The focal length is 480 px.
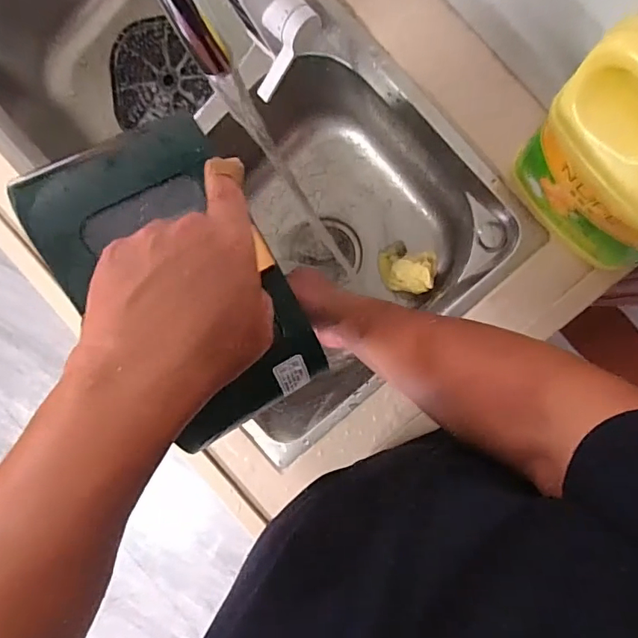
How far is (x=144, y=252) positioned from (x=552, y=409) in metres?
0.247

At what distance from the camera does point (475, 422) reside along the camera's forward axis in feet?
1.077

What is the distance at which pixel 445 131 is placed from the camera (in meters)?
0.529

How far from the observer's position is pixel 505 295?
19.98 inches

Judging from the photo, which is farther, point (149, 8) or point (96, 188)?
point (149, 8)

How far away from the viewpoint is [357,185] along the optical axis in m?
0.738

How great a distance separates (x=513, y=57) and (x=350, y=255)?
35.2 cm

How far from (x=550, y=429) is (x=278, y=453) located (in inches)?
14.04

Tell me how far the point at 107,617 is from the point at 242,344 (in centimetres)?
174.6

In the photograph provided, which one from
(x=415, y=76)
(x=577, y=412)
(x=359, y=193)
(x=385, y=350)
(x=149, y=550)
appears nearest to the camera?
(x=577, y=412)

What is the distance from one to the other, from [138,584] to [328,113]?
1.609 m

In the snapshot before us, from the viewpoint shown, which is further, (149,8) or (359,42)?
(149,8)

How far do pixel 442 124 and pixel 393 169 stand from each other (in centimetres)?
18.2

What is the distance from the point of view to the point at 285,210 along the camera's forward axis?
29.75 inches

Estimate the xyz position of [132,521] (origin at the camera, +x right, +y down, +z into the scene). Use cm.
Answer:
(-63.4, 69.5, 162.2)

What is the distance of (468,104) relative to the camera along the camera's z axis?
51.4 centimetres

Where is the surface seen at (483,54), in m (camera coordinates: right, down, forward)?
(0.167, -0.265, 0.498)

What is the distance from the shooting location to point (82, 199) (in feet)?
1.102

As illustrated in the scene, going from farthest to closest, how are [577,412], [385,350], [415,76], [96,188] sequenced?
[415,76] → [385,350] → [96,188] → [577,412]

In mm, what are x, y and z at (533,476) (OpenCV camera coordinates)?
(140, 103, 299)

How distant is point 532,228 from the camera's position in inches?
19.82

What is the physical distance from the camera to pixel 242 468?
0.573 metres

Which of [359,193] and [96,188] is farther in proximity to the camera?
[359,193]
